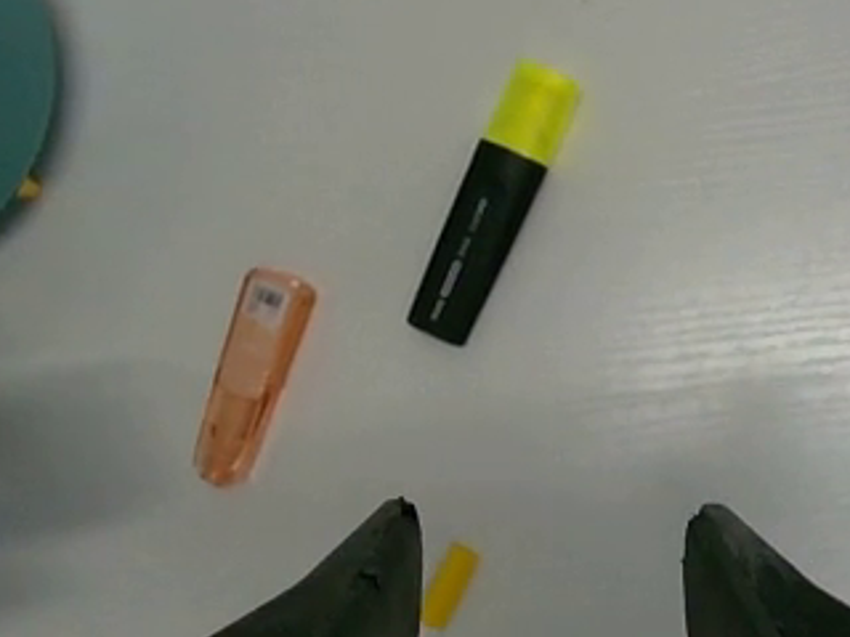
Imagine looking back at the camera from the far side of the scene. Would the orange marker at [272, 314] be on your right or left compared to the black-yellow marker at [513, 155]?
right

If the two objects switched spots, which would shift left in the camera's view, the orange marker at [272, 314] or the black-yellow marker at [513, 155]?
the black-yellow marker

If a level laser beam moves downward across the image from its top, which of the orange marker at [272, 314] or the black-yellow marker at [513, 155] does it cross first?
the black-yellow marker

